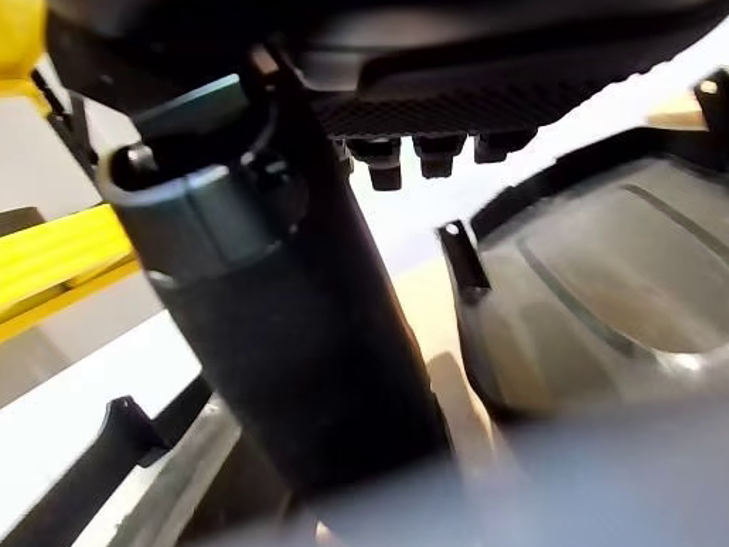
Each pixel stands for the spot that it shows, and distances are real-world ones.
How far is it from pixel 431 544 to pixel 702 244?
0.15 m

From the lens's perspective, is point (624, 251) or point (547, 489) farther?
point (624, 251)

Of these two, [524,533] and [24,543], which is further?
[24,543]

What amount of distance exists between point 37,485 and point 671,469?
0.921ft

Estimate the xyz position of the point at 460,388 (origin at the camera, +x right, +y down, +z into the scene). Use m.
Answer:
(0.035, 0.042, 0.152)

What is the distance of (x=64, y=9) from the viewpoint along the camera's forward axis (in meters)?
0.05

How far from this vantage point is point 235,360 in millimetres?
64

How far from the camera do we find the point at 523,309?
191 millimetres

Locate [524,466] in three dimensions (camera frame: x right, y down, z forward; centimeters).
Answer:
(4.1, 4.9, 10.4)

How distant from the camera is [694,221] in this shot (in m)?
0.17

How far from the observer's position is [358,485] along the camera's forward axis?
83 millimetres

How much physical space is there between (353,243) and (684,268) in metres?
0.15

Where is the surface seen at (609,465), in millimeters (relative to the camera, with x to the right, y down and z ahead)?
(58, 45, 95)

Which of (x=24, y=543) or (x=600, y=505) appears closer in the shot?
(x=600, y=505)

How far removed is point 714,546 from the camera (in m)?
0.08

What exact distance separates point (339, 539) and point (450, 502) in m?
0.03

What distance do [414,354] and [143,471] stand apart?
0.18 meters

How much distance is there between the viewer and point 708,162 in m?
0.19

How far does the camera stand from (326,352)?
6.5 cm

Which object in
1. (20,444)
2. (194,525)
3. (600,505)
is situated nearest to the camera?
(600,505)

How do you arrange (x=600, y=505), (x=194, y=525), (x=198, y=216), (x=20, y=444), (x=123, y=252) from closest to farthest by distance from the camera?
(x=198, y=216), (x=600, y=505), (x=194, y=525), (x=20, y=444), (x=123, y=252)

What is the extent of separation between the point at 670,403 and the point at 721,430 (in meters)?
0.01

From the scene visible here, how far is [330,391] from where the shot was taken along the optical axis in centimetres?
6.9
